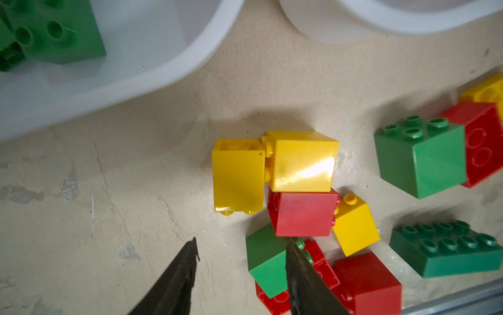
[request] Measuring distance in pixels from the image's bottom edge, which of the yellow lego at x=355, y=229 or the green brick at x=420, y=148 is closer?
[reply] the yellow lego
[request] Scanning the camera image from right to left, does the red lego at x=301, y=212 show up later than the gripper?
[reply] no
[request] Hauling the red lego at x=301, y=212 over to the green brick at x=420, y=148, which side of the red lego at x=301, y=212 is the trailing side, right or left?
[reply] left
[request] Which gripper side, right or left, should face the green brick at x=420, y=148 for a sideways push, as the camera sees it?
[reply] right
